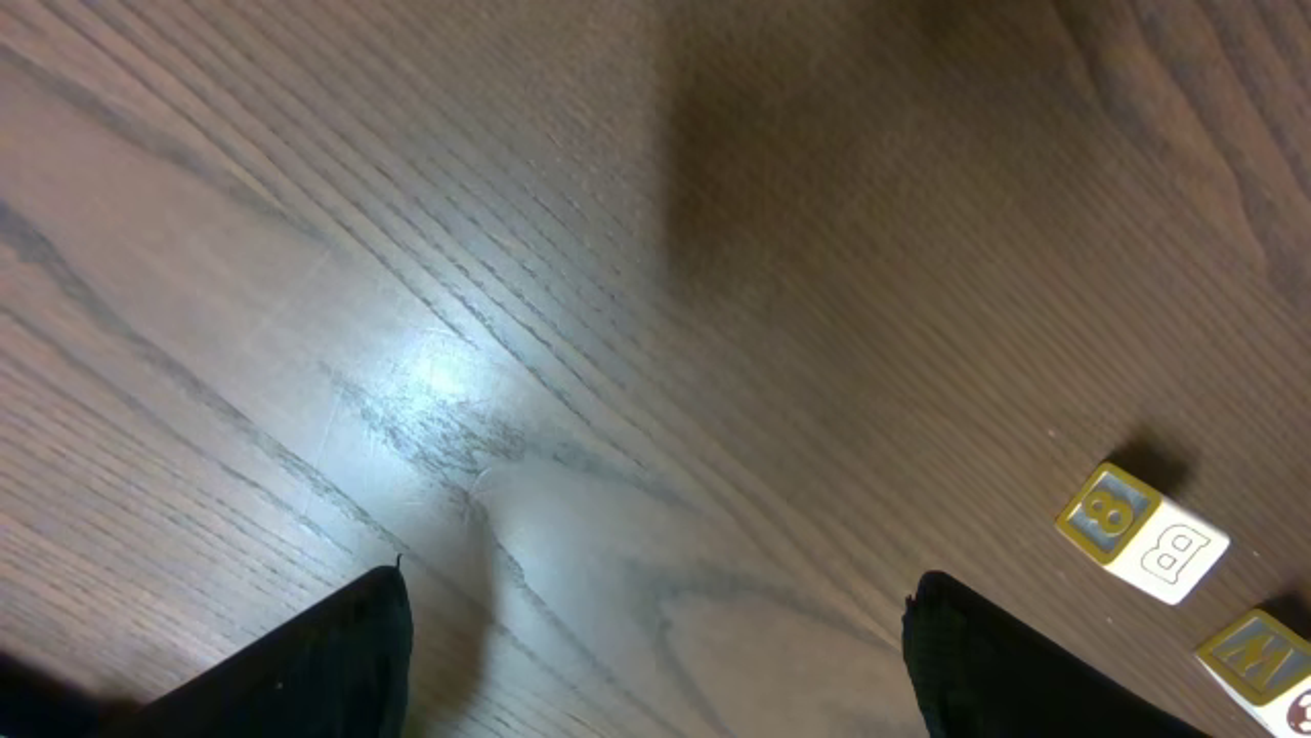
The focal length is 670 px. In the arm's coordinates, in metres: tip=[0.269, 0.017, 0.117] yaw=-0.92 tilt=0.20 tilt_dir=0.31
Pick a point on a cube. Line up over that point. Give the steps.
Cube: at (1154, 544)
Going straight down, the gripper lands at: (632, 371)
Gap right in the image ~ 0.165 m
Gap up in the image ~ -0.049 m
Image right, in the arm's axes = (cos(yaw), sin(yaw)) = (cos(-0.92), sin(-0.92)) = (0.606, -0.796)
Image up, in the arm's axes = (-sin(yaw), cos(yaw)) = (0.796, 0.606)
Move = gap right * image right + gap up * image up = 0.165 * (0.606, -0.796) + (-0.049) * (0.796, 0.606) = (0.061, -0.161) m
Target = tip + move = (0.269, 0.017) + (0.061, -0.161) = (0.330, -0.144) m
Distance to move = sqrt(0.061**2 + (-0.161)**2) = 0.172 m
Lined up before the move (within 0.02 m)? 0.172 >= 0.02, so no
